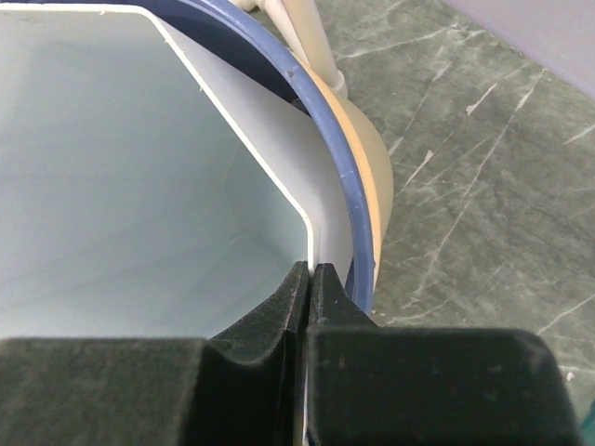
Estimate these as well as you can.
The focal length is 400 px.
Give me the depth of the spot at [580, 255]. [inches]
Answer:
I'd estimate 15.8 in.
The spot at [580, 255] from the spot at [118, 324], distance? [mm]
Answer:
The distance is about 436 mm.
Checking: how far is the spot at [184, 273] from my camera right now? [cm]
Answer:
31.8 cm, roughly.
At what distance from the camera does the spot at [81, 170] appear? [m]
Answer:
I'd estimate 0.258 m.
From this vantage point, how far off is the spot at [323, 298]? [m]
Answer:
About 0.103 m from the camera.
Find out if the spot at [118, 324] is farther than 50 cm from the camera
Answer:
No
